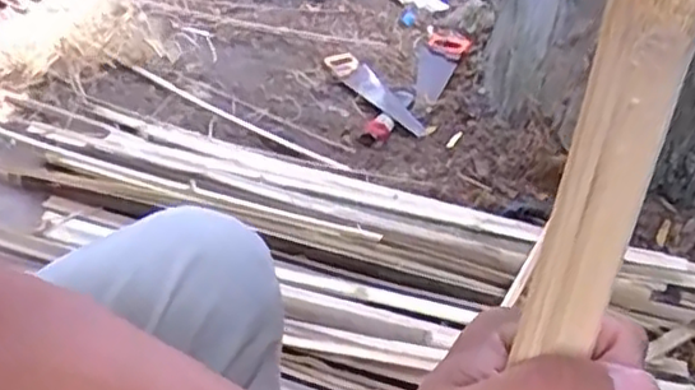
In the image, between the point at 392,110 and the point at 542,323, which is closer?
the point at 542,323

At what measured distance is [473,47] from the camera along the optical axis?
7.476ft

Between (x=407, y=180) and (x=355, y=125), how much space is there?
0.322 meters

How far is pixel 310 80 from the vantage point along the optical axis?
1.982 metres

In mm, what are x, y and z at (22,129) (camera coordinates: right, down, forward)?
(-599, -121, 1475)

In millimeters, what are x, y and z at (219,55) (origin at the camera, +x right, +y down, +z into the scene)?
(-328, -359, 2055)

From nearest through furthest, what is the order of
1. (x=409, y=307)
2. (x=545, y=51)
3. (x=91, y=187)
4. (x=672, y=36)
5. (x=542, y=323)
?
(x=672, y=36) < (x=542, y=323) < (x=409, y=307) < (x=91, y=187) < (x=545, y=51)

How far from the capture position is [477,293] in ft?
3.930

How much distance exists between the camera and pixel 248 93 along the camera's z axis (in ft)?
6.198

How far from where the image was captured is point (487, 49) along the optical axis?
219.4 centimetres

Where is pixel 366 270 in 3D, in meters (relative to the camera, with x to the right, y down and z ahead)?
(0.030, 0.118, 1.235)

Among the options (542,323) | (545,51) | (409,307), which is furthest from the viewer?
(545,51)

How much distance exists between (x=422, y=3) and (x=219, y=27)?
0.660 m

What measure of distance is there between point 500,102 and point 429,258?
0.850 m

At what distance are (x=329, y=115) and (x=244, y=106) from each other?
7.79 inches

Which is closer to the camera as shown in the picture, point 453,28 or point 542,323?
point 542,323

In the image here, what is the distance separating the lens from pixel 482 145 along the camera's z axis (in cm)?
166.2

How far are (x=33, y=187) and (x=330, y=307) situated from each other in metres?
0.543

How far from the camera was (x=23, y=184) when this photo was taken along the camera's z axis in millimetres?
1322

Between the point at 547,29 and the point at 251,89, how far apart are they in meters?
0.696

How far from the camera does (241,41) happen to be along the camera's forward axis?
2116mm

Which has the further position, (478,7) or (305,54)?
(478,7)

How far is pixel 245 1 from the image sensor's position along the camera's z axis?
2419mm
